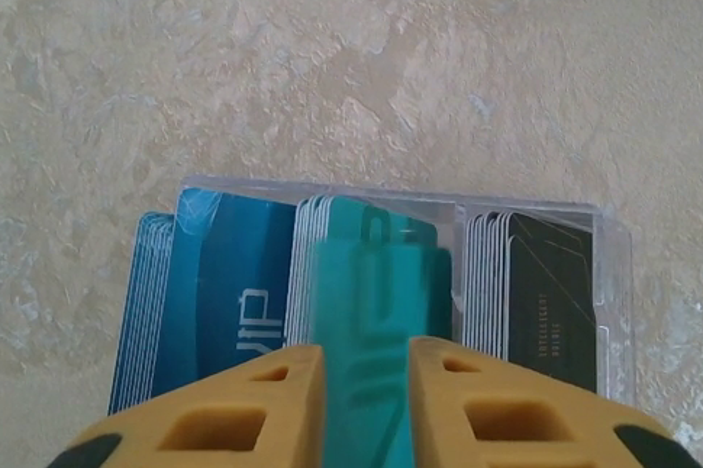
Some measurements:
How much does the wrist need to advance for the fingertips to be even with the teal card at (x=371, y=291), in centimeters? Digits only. 3.3
